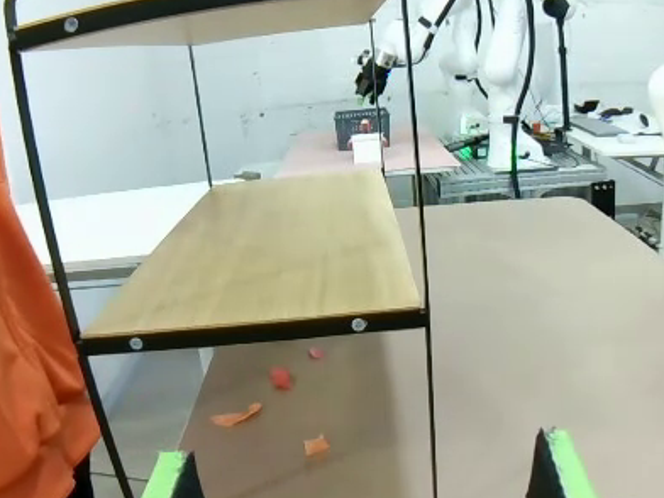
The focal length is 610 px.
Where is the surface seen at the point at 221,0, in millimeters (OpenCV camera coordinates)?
(-52, -119, 275)

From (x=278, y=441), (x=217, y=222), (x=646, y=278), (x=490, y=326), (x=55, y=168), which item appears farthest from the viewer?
(x=55, y=168)

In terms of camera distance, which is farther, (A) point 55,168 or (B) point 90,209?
(A) point 55,168

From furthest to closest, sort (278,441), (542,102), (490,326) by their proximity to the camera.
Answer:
(542,102) > (490,326) > (278,441)

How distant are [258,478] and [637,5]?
3.922 metres

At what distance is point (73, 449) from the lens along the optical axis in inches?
22.76

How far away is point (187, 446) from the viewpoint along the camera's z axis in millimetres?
490

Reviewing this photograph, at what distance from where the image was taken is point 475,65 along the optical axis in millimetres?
2558

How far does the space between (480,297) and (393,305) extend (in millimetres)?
418

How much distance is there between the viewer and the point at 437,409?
1.686ft

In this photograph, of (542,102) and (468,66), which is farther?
(542,102)

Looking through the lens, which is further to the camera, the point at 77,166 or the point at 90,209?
the point at 77,166

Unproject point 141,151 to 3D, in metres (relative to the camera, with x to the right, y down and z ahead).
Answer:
(-1.035, -0.536, 3.213)

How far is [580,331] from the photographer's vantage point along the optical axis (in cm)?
61.8

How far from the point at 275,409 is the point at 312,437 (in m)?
0.058

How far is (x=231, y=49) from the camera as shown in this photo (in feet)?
11.468

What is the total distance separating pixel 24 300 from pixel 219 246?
25.8cm

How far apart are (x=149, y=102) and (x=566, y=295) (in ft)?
10.463

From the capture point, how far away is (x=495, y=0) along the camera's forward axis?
6.260 feet

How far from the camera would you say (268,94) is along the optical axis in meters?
3.580

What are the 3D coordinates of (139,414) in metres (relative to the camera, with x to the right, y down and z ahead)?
(-0.701, 0.600, 2.112)

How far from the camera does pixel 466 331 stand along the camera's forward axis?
0.649m

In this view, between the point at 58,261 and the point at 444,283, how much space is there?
1.783ft
